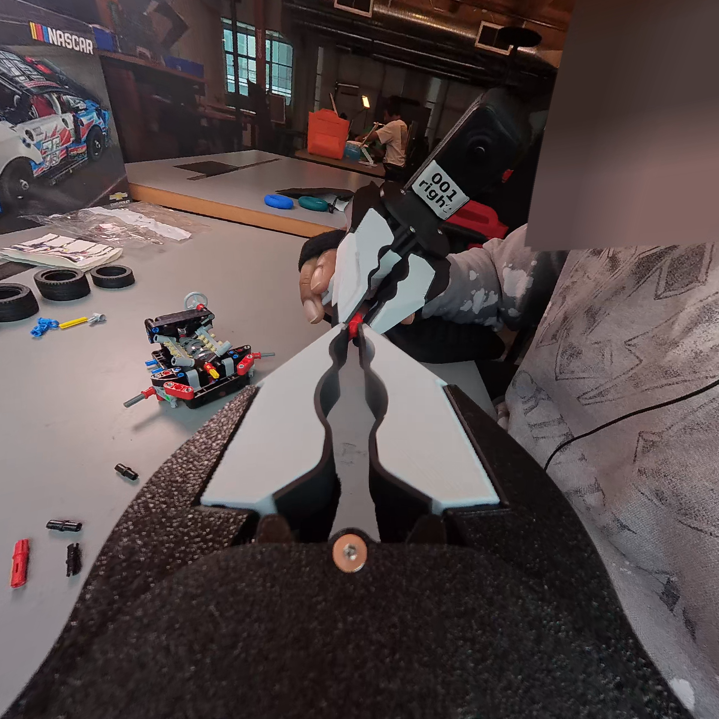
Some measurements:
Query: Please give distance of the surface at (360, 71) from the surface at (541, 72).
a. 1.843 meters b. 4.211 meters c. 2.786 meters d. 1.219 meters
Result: c. 2.786 meters
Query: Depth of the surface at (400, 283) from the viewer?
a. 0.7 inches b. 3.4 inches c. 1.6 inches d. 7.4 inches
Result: d. 7.4 inches
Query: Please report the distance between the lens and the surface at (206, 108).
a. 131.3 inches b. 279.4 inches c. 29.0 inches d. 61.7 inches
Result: a. 131.3 inches
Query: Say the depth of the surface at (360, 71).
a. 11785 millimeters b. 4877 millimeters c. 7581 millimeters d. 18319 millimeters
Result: b. 4877 millimeters
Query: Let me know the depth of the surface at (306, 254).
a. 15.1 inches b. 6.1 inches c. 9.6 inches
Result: c. 9.6 inches
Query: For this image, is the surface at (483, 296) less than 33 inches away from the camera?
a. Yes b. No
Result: a. Yes
